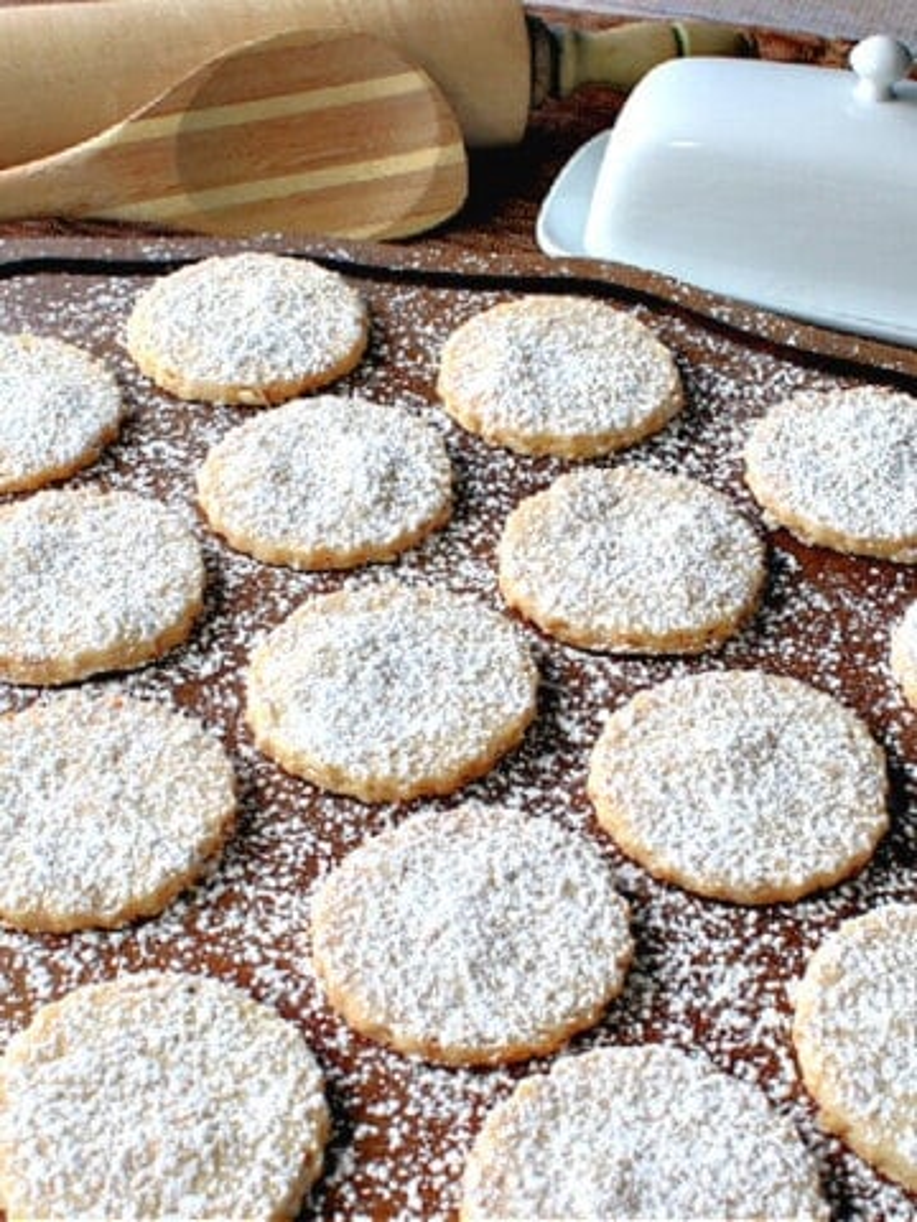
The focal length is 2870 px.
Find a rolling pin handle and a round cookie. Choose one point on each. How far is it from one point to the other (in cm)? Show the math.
Rolling pin handle: at (622, 52), depth ≈ 100.6 cm
Round cookie: at (472, 935), depth ≈ 67.1 cm
Offset in the image plane ≈ 27.8 cm
Depth offset = 100.6 - 67.1 = 33.5 cm
Distance = √(offset in the image plane² + depth offset²) = √(27.8² + 33.5²) = 43.5 cm
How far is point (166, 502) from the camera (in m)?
0.782
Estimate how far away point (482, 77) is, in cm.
98.2
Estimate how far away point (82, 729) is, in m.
0.714
